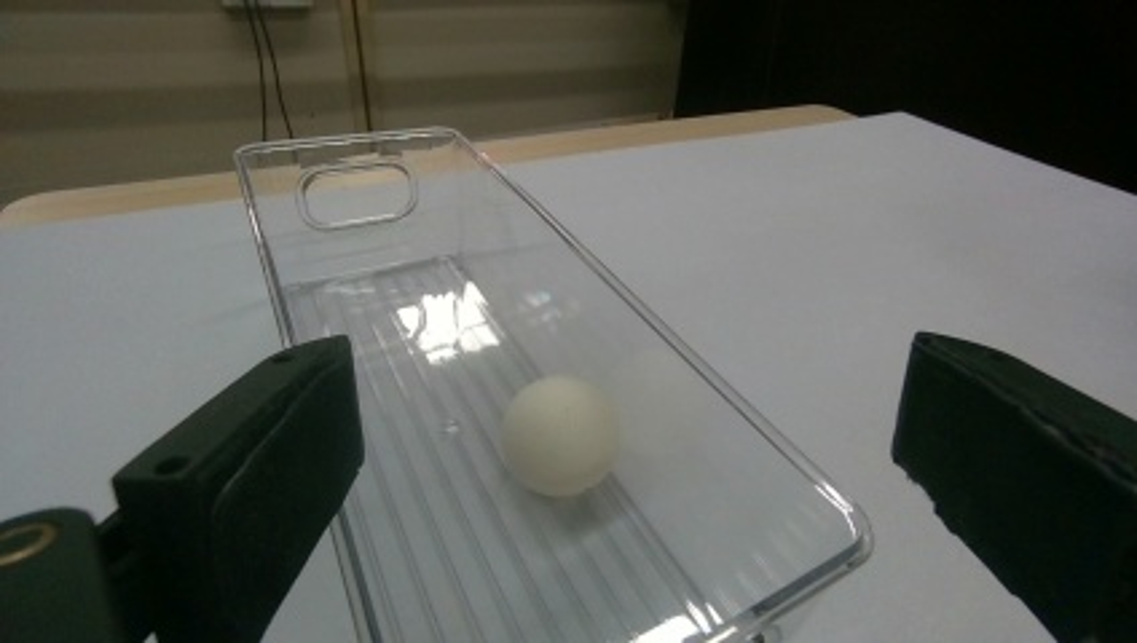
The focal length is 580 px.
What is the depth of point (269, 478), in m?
0.064
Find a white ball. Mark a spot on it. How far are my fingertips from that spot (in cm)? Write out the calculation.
Where the fingertips would meet: at (618, 360), depth ≈ 11.4 cm
White ball: at (559, 424), depth ≈ 18.5 cm
Ahead = object depth − fingertip depth = 18.5 − 11.4 = 7.1 cm
Right of the fingertips ≈ -1.3 cm
Down from the fingertips ≈ 2.5 cm
Straight-line distance = √(ahead² + right² + down²) = √(7.1² + (-1.3)² + 2.5²) = 7.6 cm
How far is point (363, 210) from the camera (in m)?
0.293
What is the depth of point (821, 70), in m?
1.268
